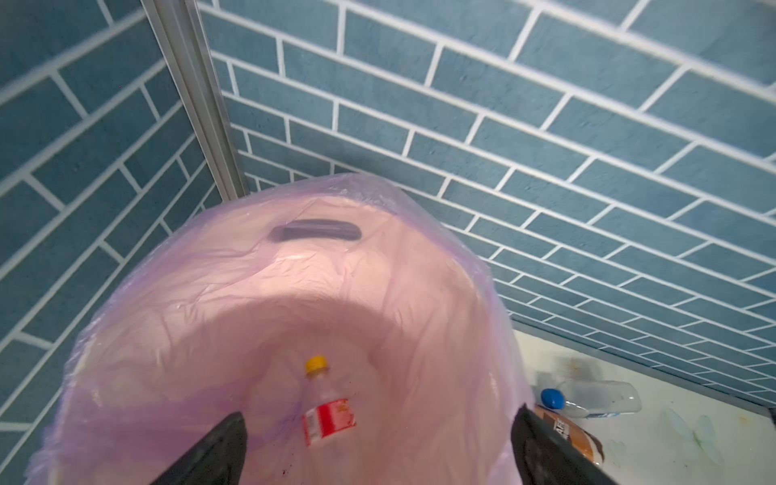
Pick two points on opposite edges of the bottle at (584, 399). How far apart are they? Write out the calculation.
True span ≈ 16.8 cm
Edges: (541, 399), (639, 399)
Span in the image = 639 − 541 = 98 px
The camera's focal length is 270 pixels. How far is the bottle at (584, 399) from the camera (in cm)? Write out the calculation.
Distance = focal length × true span / span in the image = 270 × 16.8 / 98 = 46.3 cm
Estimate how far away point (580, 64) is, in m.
0.23
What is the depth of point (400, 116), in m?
0.31
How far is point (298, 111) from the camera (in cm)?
33.5
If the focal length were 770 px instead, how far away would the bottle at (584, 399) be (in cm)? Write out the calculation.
Distance = focal length × true span / span in the image = 770 × 16.8 / 98 = 132.0 cm
